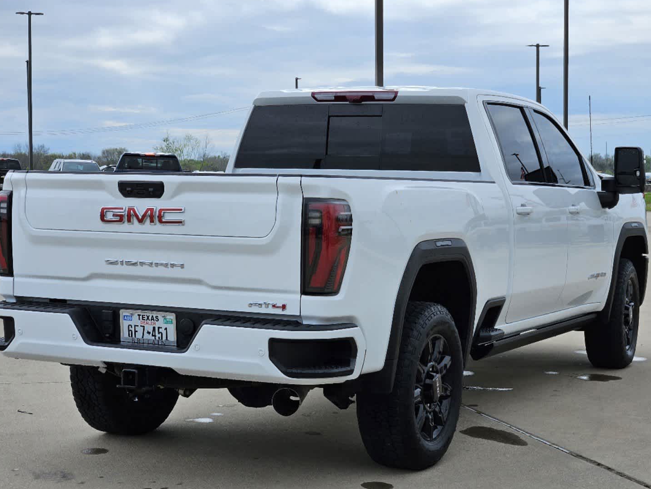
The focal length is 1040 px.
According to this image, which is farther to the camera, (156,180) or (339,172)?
(339,172)

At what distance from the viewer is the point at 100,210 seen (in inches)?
198

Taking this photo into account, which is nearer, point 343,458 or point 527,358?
point 343,458

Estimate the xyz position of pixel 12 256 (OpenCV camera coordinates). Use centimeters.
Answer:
(-159, 6, 529)

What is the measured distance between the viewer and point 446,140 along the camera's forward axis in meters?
6.45

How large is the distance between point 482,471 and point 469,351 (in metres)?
0.80

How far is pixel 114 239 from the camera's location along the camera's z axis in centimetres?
499

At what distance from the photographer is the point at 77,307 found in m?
5.07

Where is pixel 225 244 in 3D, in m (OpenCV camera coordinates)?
(-0.45, 0.00, 4.69)

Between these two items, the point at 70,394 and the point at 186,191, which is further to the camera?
the point at 70,394

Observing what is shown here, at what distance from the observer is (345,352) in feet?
15.4

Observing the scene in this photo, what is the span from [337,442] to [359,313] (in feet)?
5.15

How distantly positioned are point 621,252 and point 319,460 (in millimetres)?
3827

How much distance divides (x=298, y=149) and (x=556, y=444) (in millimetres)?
2500

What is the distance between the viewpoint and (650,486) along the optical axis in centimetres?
507

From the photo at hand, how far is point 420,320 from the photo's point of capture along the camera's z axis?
5186 mm

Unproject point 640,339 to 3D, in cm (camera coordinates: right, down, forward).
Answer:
(292, 88, 966)

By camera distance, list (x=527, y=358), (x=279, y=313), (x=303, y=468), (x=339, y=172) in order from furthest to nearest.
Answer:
(x=527, y=358)
(x=339, y=172)
(x=303, y=468)
(x=279, y=313)

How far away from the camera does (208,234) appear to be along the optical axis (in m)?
4.73

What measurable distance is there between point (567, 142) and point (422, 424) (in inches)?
122

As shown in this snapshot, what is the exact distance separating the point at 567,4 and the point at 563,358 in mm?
28709

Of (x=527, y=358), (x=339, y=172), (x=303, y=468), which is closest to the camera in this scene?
(x=303, y=468)

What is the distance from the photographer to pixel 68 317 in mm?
5011
